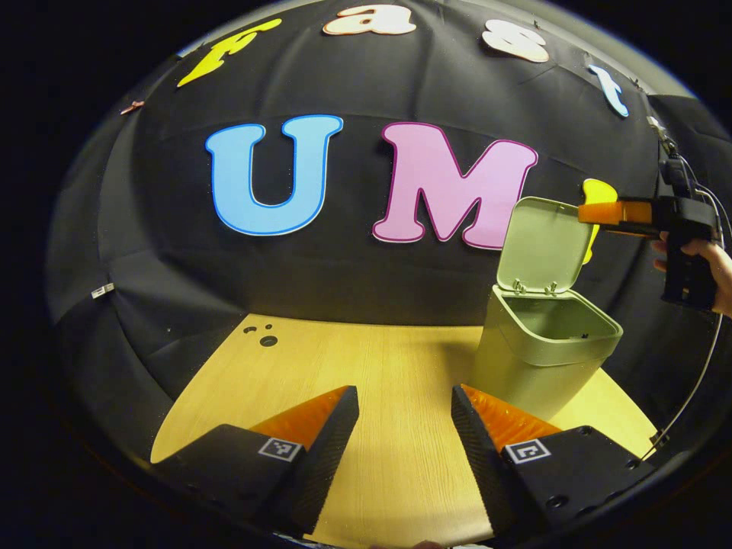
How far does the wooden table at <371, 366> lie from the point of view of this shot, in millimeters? 542 mm
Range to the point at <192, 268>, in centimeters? 58.4 cm
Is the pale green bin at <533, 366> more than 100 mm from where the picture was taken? yes
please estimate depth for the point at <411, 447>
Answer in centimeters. 31.4 cm
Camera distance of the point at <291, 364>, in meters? 0.543 m
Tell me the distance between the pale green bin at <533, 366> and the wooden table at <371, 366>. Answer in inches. 15.2 in
